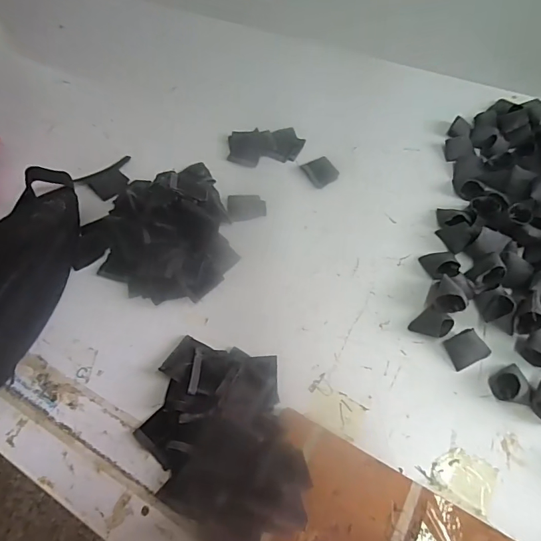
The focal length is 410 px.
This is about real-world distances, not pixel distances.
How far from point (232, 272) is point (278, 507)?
26.8cm

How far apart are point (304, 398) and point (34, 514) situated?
1085 mm

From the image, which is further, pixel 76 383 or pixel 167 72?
pixel 167 72

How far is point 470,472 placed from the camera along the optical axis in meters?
0.390

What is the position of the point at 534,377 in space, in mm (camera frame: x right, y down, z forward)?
(278, 113, 429)

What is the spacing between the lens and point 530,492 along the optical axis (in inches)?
14.98

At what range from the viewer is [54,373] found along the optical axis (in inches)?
18.51

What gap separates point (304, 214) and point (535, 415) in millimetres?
362

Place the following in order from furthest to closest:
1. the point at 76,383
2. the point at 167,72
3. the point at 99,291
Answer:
the point at 167,72 > the point at 99,291 > the point at 76,383

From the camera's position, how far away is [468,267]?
52.3 centimetres

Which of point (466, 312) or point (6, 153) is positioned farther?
point (6, 153)

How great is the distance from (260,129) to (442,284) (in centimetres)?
39.7

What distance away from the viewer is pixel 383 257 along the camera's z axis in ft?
1.773

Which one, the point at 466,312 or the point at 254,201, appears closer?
the point at 466,312

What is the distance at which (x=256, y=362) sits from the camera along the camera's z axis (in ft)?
1.479

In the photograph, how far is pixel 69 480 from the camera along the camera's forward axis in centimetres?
40.7

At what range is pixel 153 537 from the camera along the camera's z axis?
0.376 m

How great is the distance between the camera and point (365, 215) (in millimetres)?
581

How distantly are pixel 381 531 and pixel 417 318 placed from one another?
22.6cm

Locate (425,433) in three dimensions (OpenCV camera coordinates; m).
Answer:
(0.158, 0.166, 0.413)

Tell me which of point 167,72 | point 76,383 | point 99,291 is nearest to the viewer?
point 76,383

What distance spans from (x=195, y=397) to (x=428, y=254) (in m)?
0.343

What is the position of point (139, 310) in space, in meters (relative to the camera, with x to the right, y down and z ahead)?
(-0.162, 0.049, 0.505)
